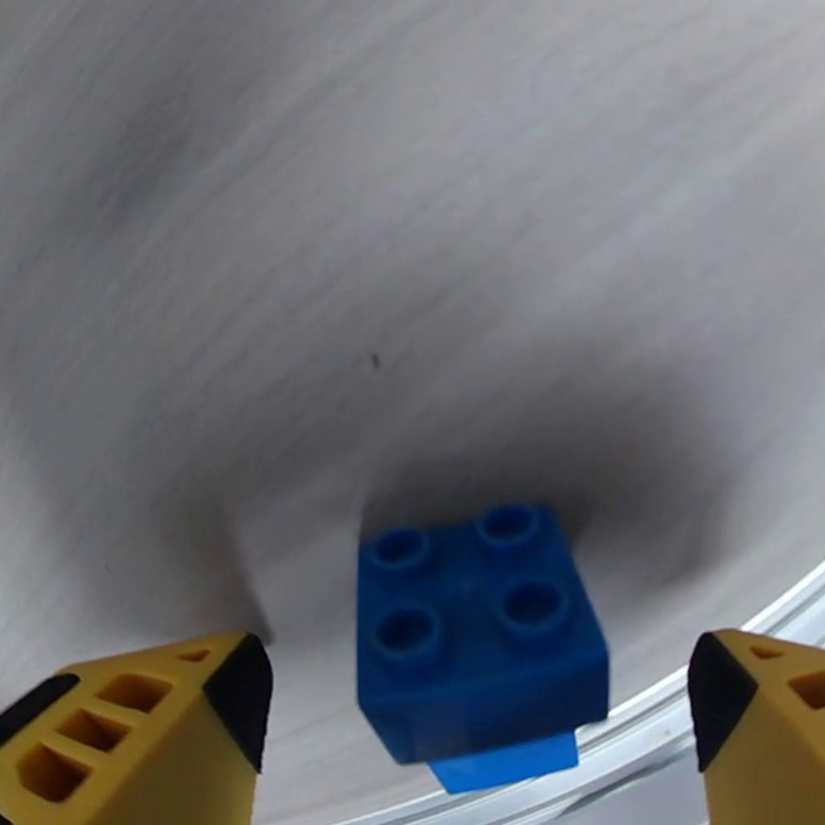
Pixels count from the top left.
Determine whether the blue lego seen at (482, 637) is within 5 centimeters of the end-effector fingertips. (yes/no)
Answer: Yes
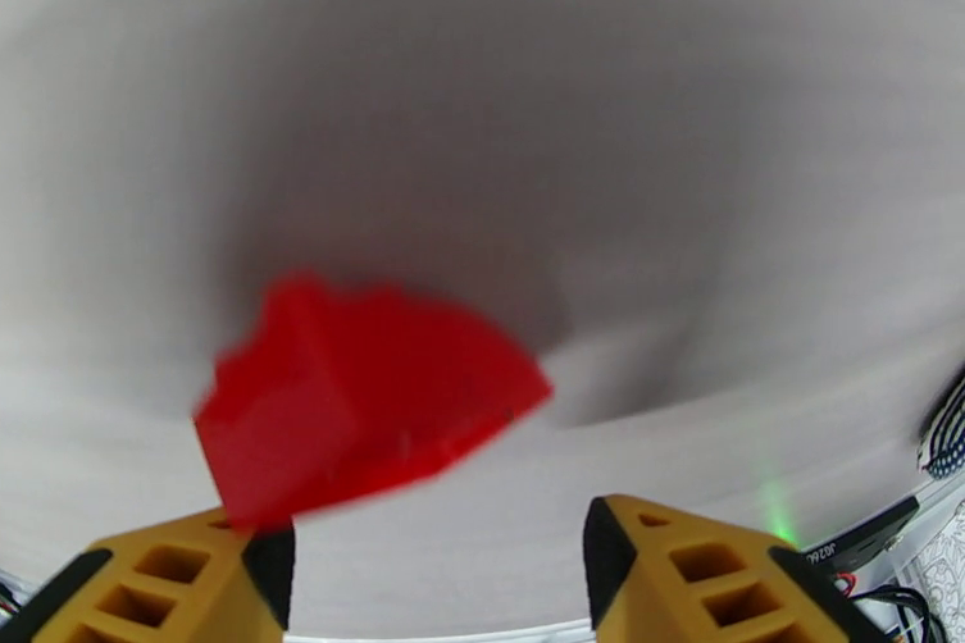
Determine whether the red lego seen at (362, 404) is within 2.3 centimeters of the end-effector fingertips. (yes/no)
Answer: No
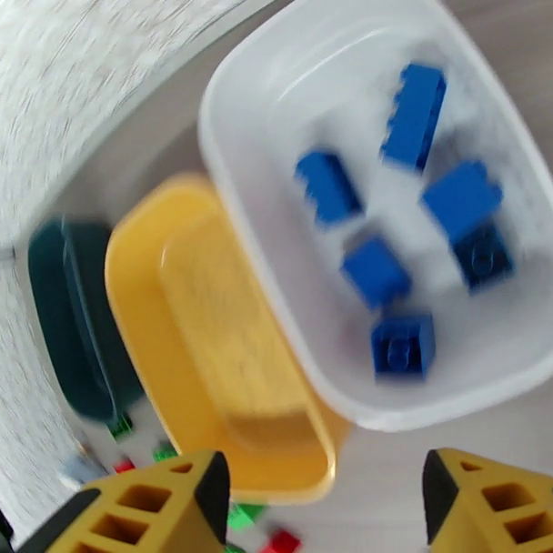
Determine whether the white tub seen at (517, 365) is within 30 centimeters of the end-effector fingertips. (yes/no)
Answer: Yes
